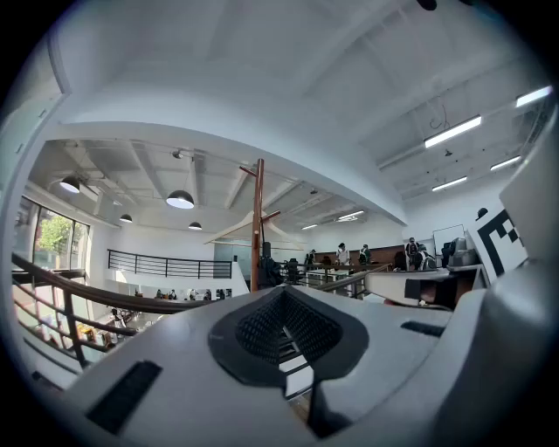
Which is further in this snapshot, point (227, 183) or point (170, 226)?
point (170, 226)

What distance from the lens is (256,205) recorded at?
1.826 ft

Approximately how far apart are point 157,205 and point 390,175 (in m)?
9.62

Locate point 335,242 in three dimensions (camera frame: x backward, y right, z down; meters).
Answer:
(-7.355, 3.255, 1.156)

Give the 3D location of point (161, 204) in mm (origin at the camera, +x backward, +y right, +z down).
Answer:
(-4987, -5663, -853)

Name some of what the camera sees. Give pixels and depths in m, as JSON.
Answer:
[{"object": "stand", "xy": [258, 217], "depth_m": 0.543}]

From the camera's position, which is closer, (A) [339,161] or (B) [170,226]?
(A) [339,161]

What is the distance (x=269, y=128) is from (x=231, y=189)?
161.70 inches

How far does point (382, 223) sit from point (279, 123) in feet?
22.64

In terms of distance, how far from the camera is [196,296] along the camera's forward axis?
619.4 centimetres

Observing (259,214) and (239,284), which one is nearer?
(259,214)

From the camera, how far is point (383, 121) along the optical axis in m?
1.95

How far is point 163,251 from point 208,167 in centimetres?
458.0

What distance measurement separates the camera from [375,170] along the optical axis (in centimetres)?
288.3

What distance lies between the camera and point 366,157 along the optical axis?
2764mm

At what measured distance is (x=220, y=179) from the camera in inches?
164.71

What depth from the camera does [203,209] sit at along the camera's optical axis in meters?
6.09

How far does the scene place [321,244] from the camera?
7920 millimetres
